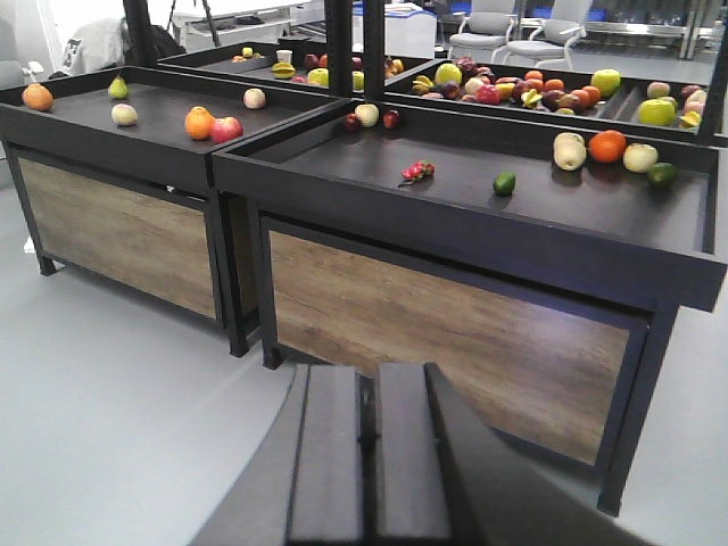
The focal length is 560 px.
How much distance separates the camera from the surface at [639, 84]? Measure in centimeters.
About 213.6 cm
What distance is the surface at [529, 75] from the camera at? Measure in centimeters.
About 225.9 cm
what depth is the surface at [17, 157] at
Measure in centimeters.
About 202.8 cm
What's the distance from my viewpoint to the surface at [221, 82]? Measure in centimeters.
About 218.8 cm
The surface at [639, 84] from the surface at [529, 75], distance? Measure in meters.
About 0.404 m
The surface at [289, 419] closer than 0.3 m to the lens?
Yes
